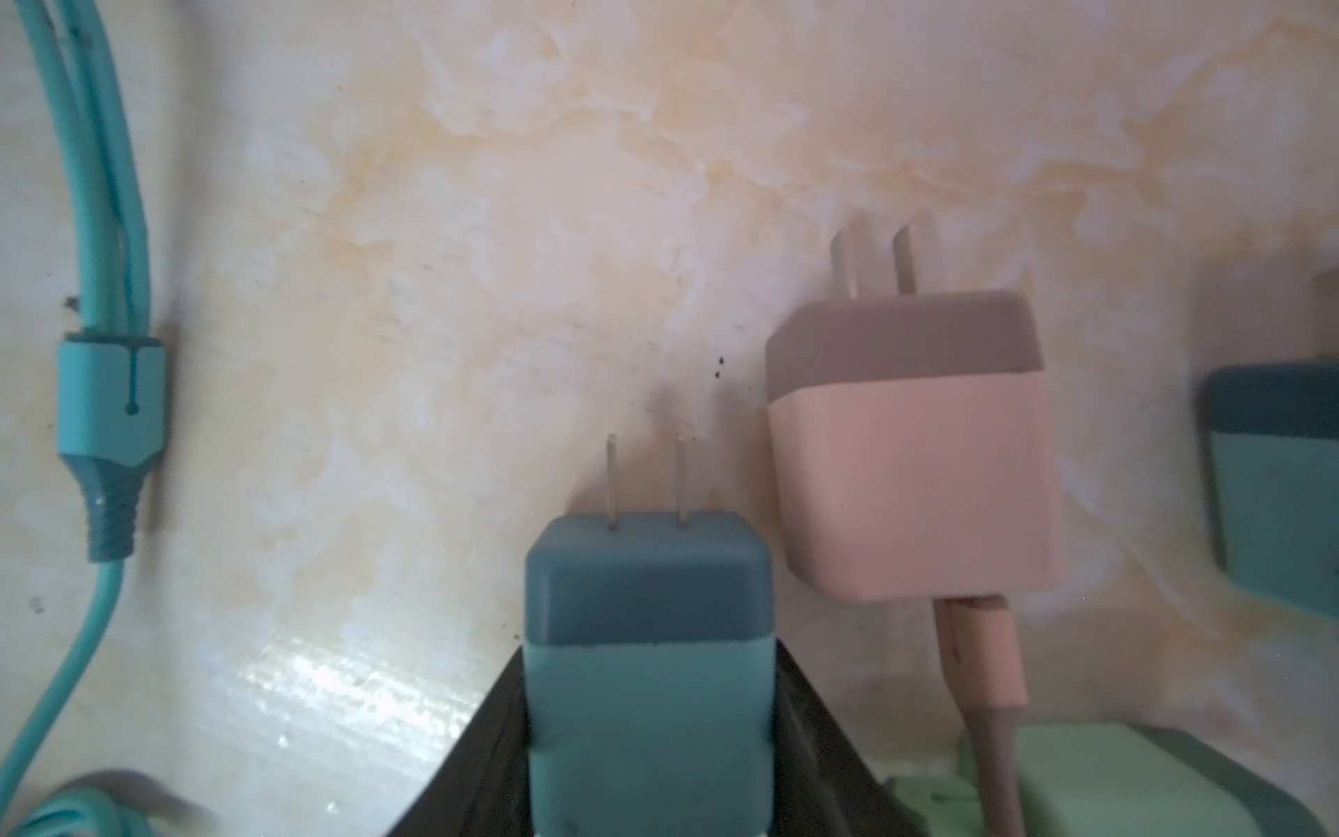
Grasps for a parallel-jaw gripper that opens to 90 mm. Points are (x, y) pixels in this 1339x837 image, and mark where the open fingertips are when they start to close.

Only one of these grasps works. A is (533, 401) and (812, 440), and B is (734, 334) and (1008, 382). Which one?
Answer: B

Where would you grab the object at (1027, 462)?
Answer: [[652, 398], [1075, 357]]

